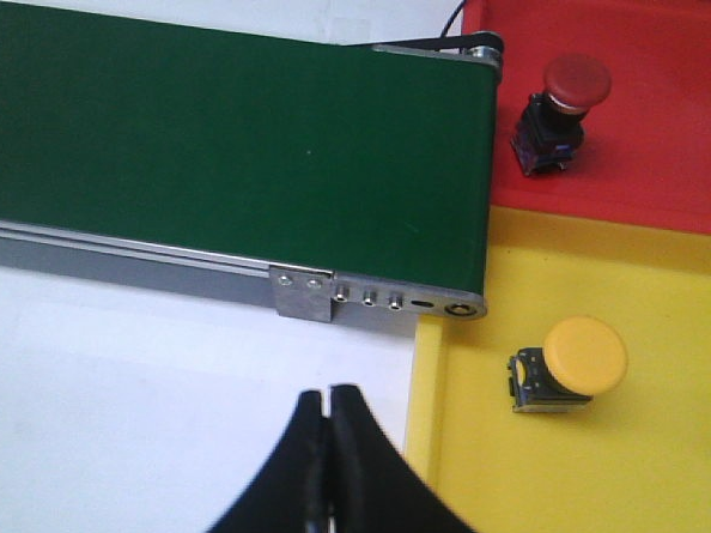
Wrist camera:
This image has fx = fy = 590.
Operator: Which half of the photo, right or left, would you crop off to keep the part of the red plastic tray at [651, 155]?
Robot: left
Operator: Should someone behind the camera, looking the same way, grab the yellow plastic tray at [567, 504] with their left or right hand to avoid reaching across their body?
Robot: right
